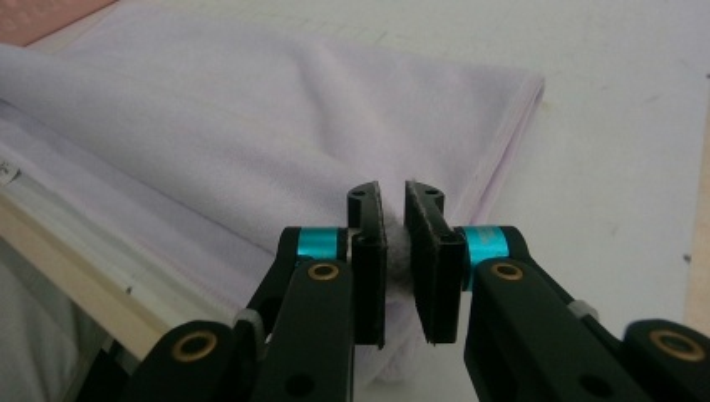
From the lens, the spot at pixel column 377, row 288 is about 0.078 m away.
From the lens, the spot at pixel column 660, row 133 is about 0.177 m away.
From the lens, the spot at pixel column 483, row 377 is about 0.068 m away.
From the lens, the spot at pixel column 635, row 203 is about 0.155 m away.
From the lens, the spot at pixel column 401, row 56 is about 0.231 m away.
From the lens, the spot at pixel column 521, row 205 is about 0.163 m away.
